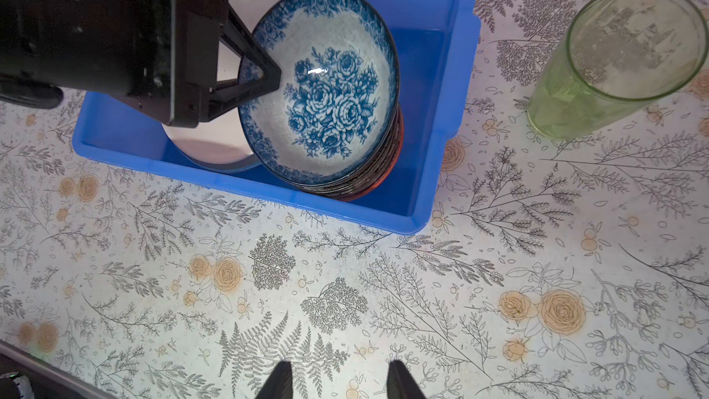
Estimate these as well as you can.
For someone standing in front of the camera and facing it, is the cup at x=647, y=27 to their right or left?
left
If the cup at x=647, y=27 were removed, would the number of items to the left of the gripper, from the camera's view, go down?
no
